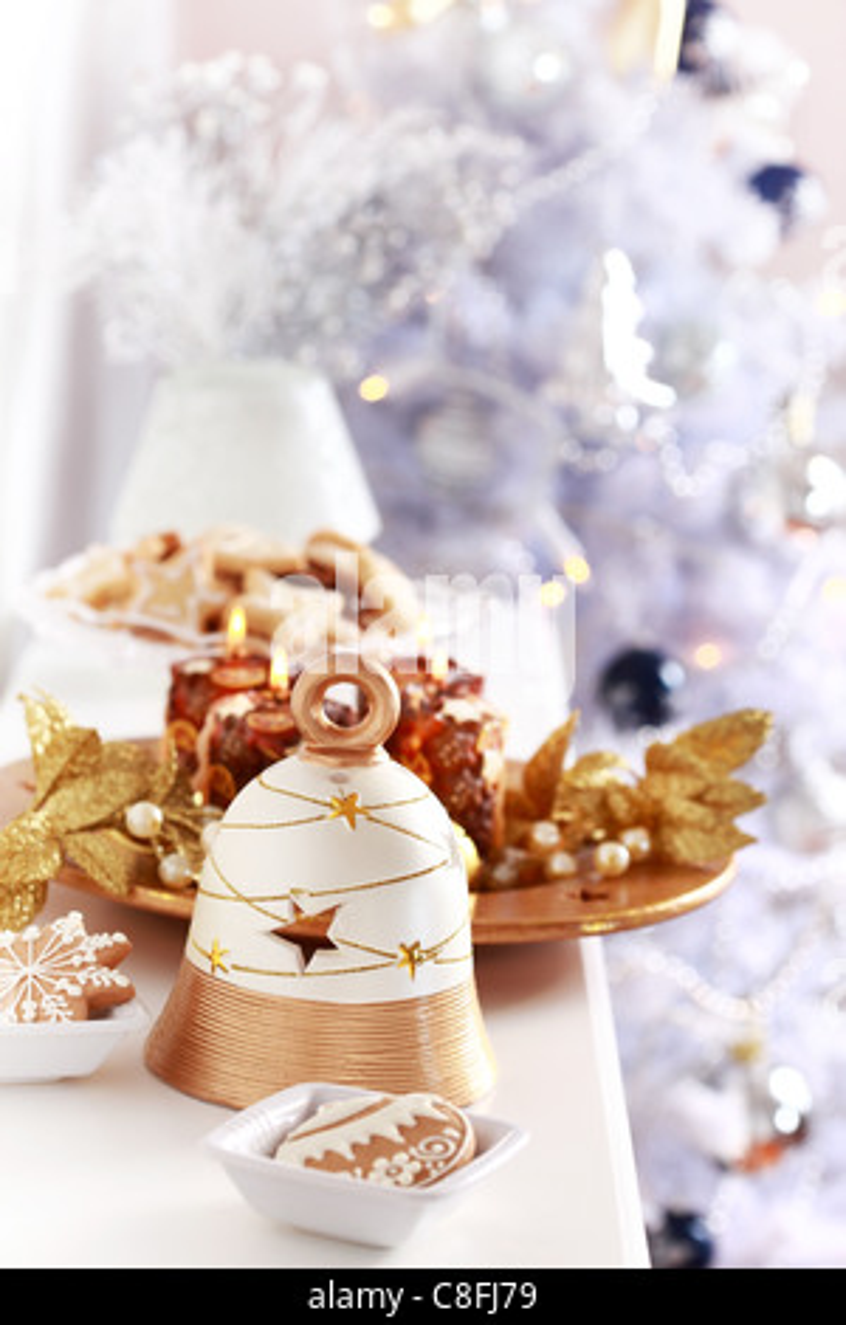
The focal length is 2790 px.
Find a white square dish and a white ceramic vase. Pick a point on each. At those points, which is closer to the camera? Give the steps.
White square dish: pixel (339, 1191), depth ≈ 80.5 cm
White ceramic vase: pixel (246, 458), depth ≈ 169.5 cm
Depths: 80.5 < 169.5
Closer: white square dish
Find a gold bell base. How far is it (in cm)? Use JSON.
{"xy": [317, 1044], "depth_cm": 89.1}
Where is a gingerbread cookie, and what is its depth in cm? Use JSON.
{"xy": [384, 1140], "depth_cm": 82.9}
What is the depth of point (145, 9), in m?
2.155
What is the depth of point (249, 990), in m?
0.898
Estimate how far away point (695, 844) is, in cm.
107.9
